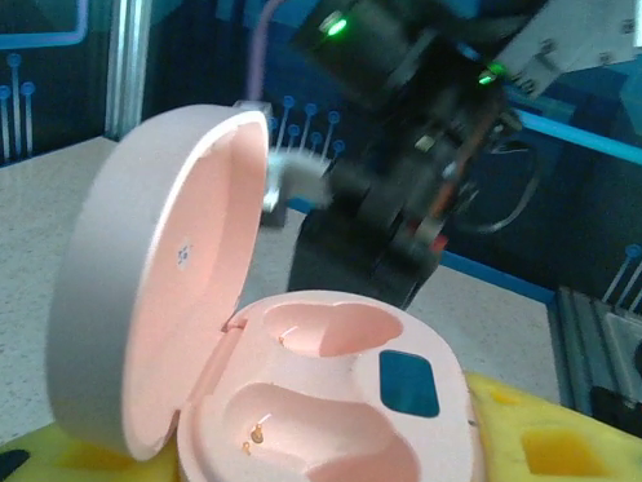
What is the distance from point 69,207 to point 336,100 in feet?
1.237

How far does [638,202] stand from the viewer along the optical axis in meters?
0.634

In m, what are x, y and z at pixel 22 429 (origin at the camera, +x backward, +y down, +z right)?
(-0.342, 0.127, -0.201)

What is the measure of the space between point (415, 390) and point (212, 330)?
3.5 cm

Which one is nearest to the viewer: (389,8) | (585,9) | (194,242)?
(194,242)

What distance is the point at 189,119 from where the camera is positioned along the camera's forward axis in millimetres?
63

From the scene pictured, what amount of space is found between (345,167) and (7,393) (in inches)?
11.99

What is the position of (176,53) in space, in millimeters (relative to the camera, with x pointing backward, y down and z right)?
(-764, -289, -224)

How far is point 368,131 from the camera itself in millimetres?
713

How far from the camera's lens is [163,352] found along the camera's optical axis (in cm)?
6.9

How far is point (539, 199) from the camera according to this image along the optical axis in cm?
67.3

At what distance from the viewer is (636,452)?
6.5 centimetres

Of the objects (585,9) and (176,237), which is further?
(585,9)

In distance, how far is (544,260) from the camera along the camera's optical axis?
0.703m

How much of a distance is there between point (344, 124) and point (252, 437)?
68.2cm

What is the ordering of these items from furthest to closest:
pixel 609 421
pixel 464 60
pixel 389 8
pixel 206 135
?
pixel 609 421 > pixel 464 60 > pixel 389 8 > pixel 206 135

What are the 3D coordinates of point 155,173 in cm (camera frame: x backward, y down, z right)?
(-5.4, -0.7, -1.8)

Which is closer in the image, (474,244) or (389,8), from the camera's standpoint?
(389,8)

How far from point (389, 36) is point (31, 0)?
0.560 m

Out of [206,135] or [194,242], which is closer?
[206,135]

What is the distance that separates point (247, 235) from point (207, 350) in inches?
0.97

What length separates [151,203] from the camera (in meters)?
0.052

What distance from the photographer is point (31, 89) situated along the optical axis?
0.658m
